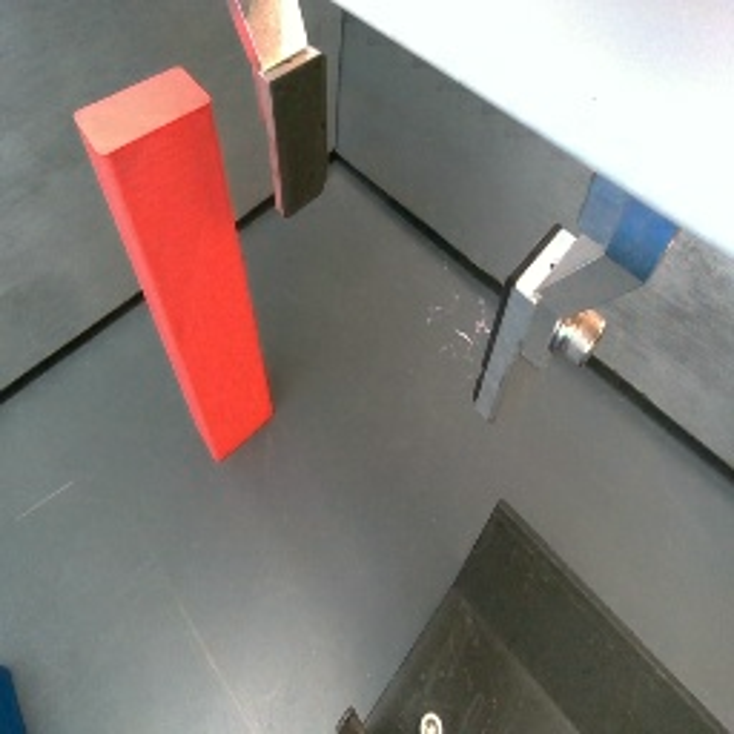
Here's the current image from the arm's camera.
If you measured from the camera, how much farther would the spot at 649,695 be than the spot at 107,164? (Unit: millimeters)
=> 33 millimetres.
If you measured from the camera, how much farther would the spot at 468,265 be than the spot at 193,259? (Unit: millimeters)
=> 156 millimetres.
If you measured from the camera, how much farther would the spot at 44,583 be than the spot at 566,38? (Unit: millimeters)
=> 161 millimetres.
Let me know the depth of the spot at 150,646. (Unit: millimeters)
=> 214 millimetres.
